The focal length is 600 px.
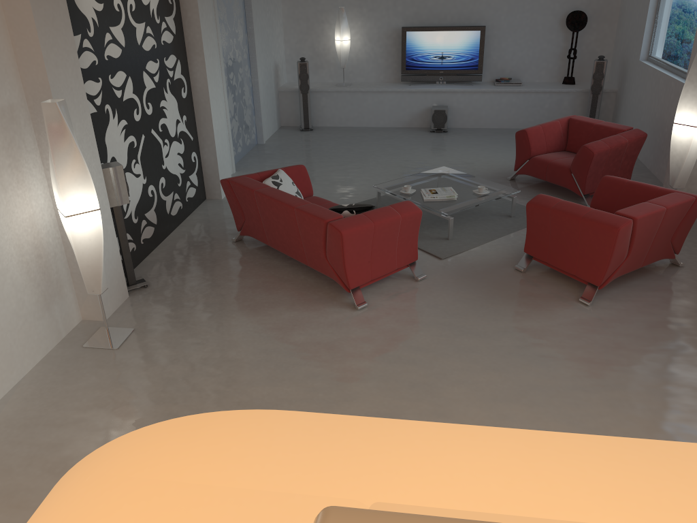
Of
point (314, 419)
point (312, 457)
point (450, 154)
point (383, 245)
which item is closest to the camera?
point (312, 457)

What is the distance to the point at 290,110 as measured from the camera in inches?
412

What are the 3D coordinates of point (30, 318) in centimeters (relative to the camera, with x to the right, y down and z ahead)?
(-223, 40, 423)

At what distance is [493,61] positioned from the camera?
33.4 ft

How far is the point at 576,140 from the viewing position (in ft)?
24.2

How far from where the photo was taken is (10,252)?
4.00 metres

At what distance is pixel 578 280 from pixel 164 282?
358 cm

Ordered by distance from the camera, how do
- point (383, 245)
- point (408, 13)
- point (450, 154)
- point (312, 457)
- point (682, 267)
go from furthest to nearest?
1. point (408, 13)
2. point (450, 154)
3. point (682, 267)
4. point (383, 245)
5. point (312, 457)

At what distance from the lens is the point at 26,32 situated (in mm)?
3879

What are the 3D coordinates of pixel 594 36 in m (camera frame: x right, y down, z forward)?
(3.99, -3.65, 9.80)

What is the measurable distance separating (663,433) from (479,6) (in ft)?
26.8

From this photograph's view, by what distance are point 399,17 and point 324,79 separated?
167 centimetres

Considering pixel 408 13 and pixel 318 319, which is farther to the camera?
pixel 408 13

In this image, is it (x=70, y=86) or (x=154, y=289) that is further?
(x=154, y=289)

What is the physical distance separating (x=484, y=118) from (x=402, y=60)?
5.56 feet

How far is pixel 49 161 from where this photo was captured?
4.26 meters

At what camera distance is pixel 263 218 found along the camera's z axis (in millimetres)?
5449

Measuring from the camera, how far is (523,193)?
284 inches

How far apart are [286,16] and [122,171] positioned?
6.57 meters

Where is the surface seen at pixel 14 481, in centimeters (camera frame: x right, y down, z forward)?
(-184, 121, 332)

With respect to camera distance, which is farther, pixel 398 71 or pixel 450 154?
pixel 398 71

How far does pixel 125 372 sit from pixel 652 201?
423 cm

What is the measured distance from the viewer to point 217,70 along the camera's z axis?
697cm
